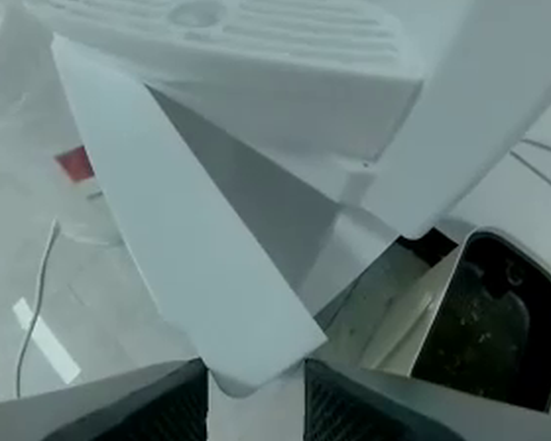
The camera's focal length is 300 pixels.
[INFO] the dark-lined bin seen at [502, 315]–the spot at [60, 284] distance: 72.3 cm.
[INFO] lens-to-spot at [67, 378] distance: 39.5 cm.
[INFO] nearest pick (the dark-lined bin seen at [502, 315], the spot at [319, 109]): The spot at [319, 109].
